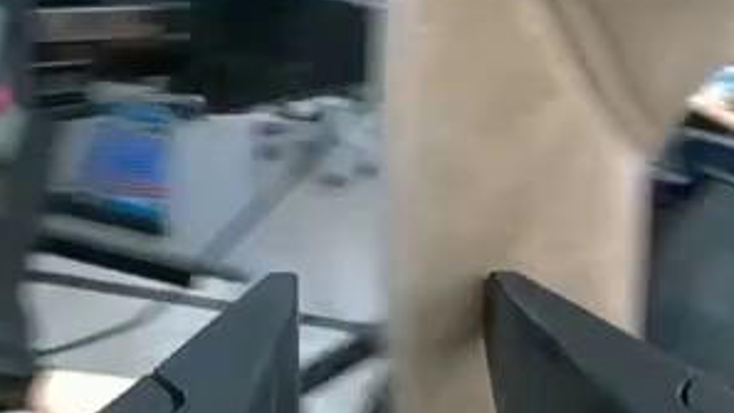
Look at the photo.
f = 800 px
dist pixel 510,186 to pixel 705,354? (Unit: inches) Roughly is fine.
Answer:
87 inches.
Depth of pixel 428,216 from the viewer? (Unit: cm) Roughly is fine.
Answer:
11 centimeters.
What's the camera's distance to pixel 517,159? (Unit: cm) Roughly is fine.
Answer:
11 centimeters.
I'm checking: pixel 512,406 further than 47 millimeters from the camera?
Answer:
Yes.
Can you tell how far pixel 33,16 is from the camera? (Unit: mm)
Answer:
210 millimeters.
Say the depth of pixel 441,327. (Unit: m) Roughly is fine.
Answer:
0.11 meters.
